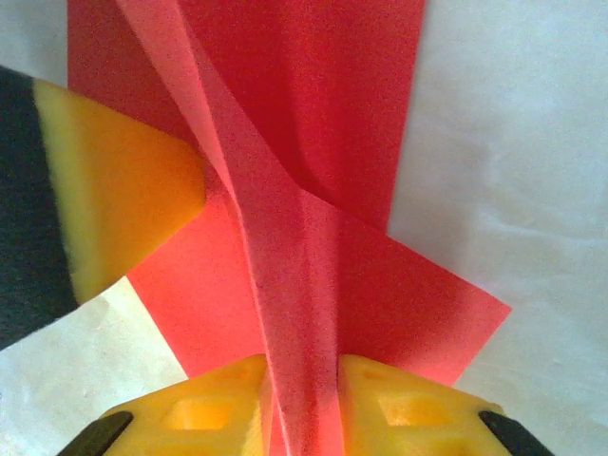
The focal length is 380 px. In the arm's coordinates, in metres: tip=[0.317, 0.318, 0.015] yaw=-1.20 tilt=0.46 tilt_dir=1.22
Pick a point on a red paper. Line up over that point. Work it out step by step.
Red paper: pixel (330, 287)
Spot straight below the gripper: (308, 371)
Offset right in the picture ≈ 0.006 m
Offset up in the picture ≈ 0.023 m
Picture right, in the arm's axes = (cos(yaw), sin(yaw)) = (cos(-1.20), sin(-1.20)) = (0.362, -0.932)
Picture up, in the arm's axes = (-sin(yaw), cos(yaw)) = (0.932, 0.362)
Move = offset right × picture right + offset up × picture up = 0.006 × (0.362, -0.932) + 0.023 × (0.932, 0.362) = (0.024, 0.003) m
Target = tip + move = (0.317, 0.318) + (0.024, 0.003) = (0.341, 0.321) m
Length of the move = √(0.024² + 0.003²) = 0.024 m
Lined up to begin with (within 0.02 m)? 0.024 ≥ 0.02, so no
